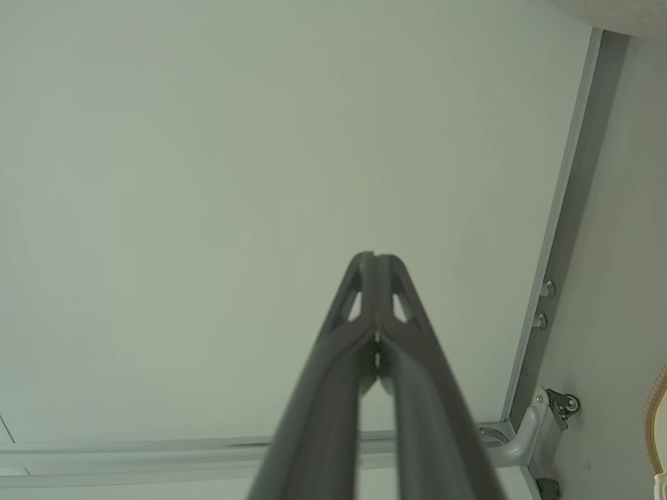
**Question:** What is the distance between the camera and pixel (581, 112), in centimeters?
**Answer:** It's about 68.8 centimeters away.

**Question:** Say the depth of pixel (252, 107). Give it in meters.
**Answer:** 0.689 meters or so.

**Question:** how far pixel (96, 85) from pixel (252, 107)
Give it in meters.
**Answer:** ~0.239 meters

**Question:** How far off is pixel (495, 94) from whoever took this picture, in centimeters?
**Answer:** It's about 67.5 centimeters away.

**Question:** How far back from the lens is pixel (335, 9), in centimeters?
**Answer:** Close to 61.9 centimeters.

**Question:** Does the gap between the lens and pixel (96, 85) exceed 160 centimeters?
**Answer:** No

